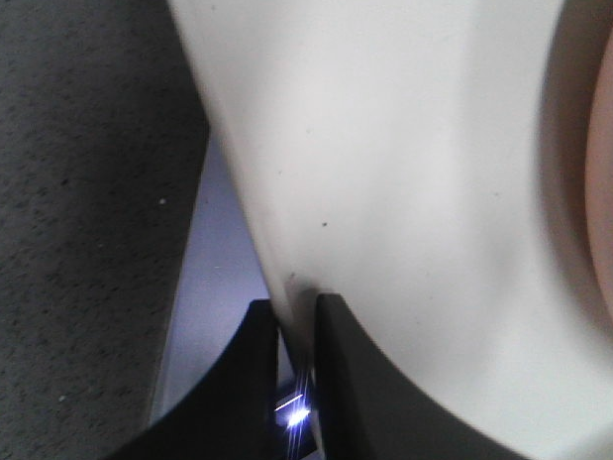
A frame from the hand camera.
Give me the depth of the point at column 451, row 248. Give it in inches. 5.1in.
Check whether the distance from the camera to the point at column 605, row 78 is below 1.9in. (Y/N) N.
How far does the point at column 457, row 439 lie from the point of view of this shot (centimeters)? 6.5cm.
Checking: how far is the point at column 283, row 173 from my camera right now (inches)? 4.4in.
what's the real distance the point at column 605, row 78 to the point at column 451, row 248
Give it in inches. 2.2in.
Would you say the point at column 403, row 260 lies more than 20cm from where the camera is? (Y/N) N.
